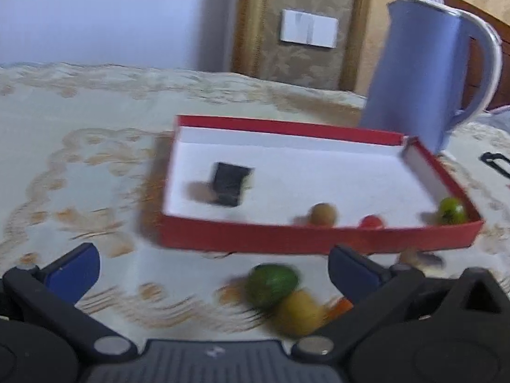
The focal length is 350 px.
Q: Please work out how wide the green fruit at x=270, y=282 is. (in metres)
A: The width across the green fruit at x=270, y=282 works out to 0.04 m.
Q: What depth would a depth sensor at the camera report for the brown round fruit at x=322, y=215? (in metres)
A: In this image, the depth of the brown round fruit at x=322, y=215 is roughly 0.28 m.
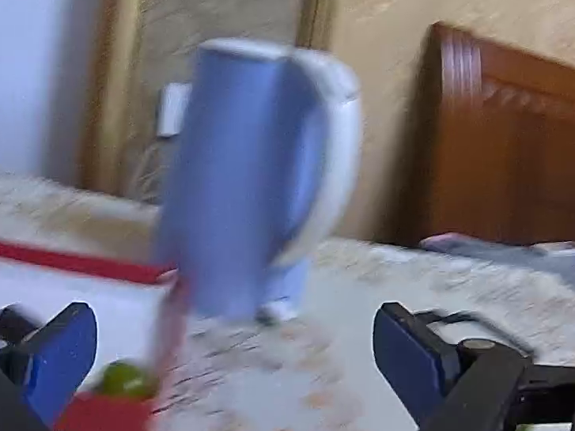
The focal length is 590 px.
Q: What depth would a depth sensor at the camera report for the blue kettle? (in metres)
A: In this image, the depth of the blue kettle is roughly 0.49 m.
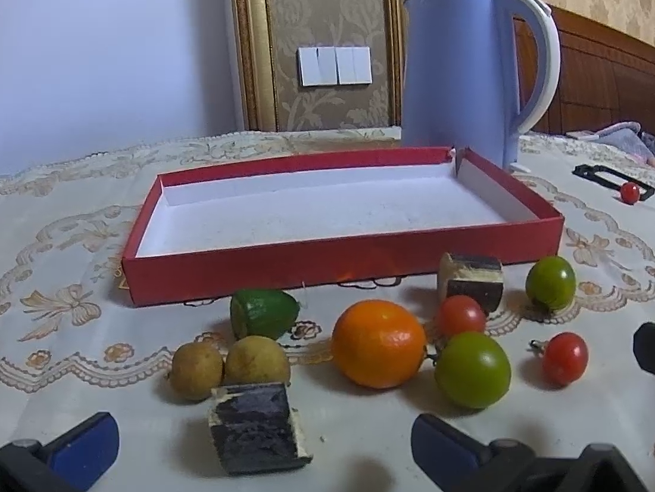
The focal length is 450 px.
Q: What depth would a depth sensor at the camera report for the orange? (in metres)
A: In this image, the depth of the orange is roughly 0.19 m.
